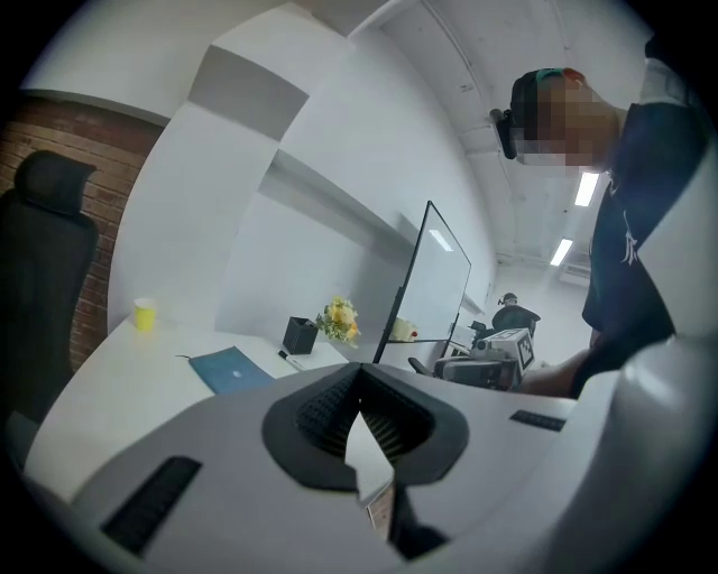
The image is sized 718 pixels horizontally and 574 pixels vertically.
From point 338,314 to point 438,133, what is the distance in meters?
1.777

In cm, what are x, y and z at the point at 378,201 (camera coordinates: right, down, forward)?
(10.9, -44.5, 85.5)

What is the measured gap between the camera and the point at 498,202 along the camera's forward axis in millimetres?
2203

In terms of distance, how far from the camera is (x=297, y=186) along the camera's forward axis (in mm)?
707

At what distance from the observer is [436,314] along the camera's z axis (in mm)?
1298

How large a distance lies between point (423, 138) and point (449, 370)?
155.1 cm

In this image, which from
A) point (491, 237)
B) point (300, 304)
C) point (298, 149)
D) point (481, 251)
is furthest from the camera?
point (491, 237)

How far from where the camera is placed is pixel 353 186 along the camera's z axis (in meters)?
0.740

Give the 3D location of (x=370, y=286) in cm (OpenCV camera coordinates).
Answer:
(8.5, 2.0, 117.1)

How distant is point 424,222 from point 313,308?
0.811m

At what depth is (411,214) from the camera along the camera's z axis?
106.6 centimetres

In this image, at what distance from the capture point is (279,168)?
2.056 feet

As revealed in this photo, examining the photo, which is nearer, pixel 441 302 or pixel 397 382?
pixel 397 382

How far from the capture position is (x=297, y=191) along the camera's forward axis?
2.342ft

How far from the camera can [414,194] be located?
1.056 m

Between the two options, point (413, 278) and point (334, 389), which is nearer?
point (334, 389)

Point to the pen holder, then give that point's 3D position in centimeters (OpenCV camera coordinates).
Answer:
(300, 335), at (-20.6, 18.5, 56.5)

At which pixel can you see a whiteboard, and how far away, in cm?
(432, 293), 115.9 cm

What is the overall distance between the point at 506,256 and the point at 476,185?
286.9cm

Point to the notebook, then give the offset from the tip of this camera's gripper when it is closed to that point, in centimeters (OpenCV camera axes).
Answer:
(230, 368), offset (-34.2, 16.9, 24.2)
